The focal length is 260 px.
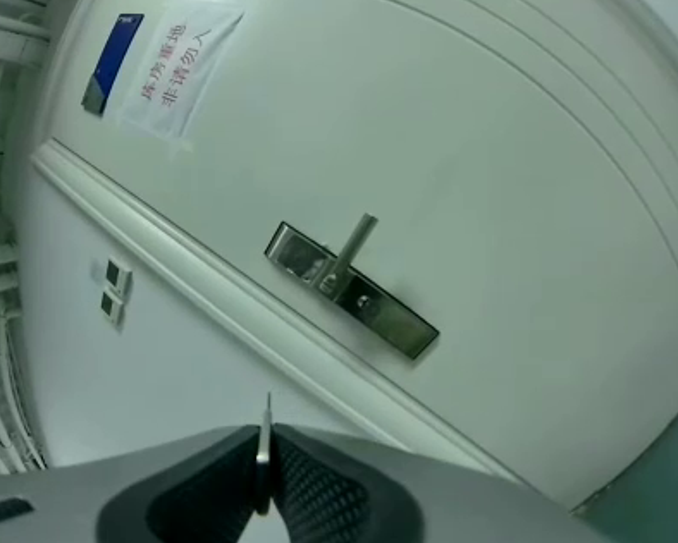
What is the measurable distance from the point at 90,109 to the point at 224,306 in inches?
26.41

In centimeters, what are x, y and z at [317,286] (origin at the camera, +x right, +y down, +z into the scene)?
(-3.6, 2.5, 44.7)

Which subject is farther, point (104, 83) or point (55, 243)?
point (55, 243)

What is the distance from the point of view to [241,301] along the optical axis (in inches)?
18.79

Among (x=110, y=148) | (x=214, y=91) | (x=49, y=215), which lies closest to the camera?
(x=214, y=91)

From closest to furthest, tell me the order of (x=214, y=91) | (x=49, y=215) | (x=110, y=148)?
1. (x=214, y=91)
2. (x=110, y=148)
3. (x=49, y=215)

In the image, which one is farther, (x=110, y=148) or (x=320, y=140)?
(x=110, y=148)

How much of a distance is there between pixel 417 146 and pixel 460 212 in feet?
0.392

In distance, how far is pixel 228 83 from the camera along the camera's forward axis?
408 millimetres

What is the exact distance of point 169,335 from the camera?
21.01 inches

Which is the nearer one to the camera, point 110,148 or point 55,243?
point 110,148

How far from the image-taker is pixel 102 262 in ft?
1.721

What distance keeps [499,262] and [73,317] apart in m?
1.195

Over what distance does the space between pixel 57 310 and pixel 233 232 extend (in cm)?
87.3

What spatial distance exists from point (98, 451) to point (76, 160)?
54.22 inches

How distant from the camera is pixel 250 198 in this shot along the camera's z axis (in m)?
0.446

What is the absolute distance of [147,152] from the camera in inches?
17.73

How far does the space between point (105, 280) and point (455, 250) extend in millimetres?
823

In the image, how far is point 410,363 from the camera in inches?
18.32

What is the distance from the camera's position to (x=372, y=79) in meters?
0.387

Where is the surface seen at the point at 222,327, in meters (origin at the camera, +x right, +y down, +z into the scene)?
(-0.245, 0.119, 0.505)

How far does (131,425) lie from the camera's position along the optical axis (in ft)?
2.113

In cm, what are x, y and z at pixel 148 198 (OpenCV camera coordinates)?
(-41.1, -17.7, 47.1)
